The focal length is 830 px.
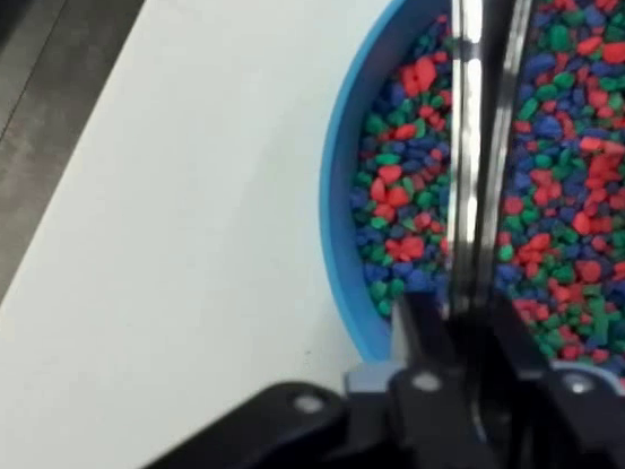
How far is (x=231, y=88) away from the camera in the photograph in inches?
11.67

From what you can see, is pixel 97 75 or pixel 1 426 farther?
pixel 97 75

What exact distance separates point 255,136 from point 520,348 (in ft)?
0.576

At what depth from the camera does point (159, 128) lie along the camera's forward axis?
0.969ft

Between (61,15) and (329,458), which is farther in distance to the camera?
(61,15)

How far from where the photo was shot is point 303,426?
11.3 centimetres

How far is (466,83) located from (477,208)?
0.072ft

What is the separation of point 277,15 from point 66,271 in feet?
0.388

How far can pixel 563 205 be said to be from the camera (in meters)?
0.291

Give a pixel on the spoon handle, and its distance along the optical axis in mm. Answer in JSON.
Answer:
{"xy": [476, 90], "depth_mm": 142}

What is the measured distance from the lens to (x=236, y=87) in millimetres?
297

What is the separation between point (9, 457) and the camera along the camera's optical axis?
30.0cm

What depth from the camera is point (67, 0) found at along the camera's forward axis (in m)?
1.102

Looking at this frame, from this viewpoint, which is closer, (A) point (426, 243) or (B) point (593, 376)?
(B) point (593, 376)

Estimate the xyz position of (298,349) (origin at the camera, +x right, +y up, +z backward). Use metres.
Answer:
(-0.005, -0.043, -0.307)

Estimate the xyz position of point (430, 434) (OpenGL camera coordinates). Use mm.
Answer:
(15, -26, -107)

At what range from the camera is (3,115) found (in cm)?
110.7

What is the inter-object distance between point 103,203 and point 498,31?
19.0 centimetres
